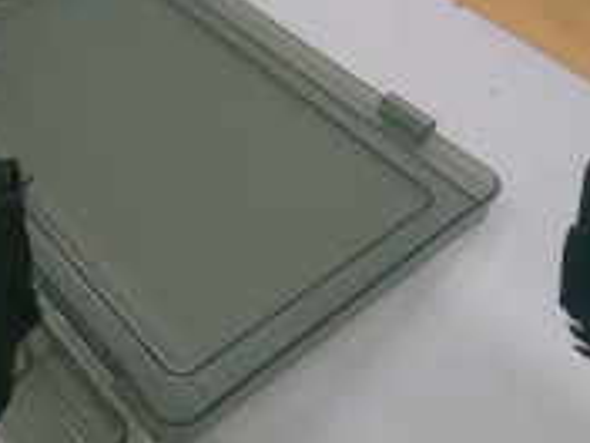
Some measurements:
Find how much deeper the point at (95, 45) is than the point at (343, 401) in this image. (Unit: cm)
6.7 cm

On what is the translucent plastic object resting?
On a white surface.

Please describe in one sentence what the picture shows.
The picture shows a translucent grey plastic lid or container with rounded corners and a small tab on one edge, lying on a white surface, with part of another clear plastic item at the lower left and dark gripper fingers at both sides.

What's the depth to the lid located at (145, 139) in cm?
24.6 cm

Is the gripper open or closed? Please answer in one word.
Open

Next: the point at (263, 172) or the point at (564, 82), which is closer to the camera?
the point at (263, 172)

